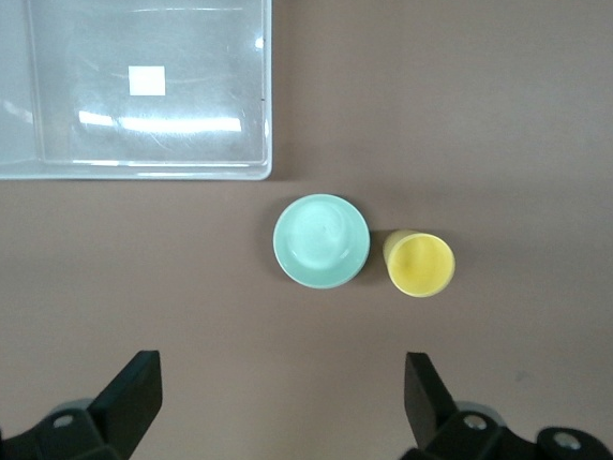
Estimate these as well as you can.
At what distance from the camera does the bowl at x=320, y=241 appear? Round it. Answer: 55 cm
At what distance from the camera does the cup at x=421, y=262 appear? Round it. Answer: 52 cm
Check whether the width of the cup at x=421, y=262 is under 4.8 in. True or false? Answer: true
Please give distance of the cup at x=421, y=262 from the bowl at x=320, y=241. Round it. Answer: 13 cm
